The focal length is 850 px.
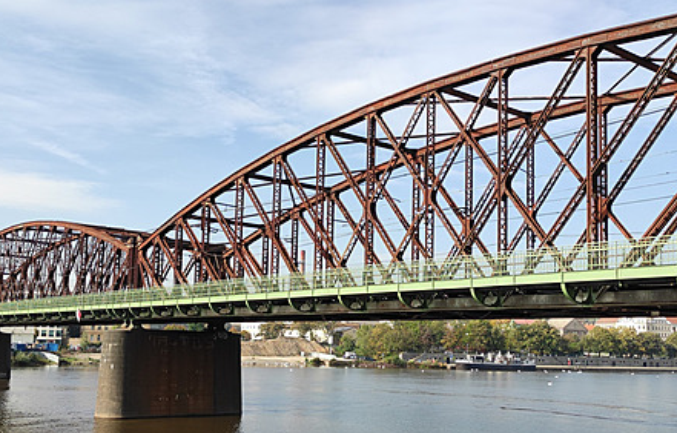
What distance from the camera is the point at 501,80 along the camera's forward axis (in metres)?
44.9

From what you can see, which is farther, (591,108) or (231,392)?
(231,392)

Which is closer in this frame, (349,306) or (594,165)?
(594,165)

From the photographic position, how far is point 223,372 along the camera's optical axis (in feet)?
232

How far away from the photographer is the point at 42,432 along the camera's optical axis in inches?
2422

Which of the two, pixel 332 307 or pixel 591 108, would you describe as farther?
pixel 332 307

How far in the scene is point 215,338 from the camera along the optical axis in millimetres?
70521

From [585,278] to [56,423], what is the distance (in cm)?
4828

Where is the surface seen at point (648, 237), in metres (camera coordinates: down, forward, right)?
(0.83, 34.06, 12.39)

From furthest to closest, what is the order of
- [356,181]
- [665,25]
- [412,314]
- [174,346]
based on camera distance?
[174,346] > [356,181] > [412,314] > [665,25]

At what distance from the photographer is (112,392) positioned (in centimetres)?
6630

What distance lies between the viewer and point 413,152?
184 feet

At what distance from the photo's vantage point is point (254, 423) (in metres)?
68.6

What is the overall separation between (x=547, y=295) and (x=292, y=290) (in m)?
17.3

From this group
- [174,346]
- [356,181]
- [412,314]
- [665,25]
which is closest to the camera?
[665,25]

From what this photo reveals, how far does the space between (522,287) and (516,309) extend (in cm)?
229

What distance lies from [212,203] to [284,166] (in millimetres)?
11495

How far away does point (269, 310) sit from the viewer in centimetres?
5474

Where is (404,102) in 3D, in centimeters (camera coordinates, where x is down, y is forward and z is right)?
(-685, 5101, 395)

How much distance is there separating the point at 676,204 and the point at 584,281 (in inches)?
194

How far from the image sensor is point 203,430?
201ft

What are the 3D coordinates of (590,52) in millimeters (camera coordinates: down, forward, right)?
(-7590, 39530, 11689)

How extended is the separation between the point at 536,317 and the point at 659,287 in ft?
30.2
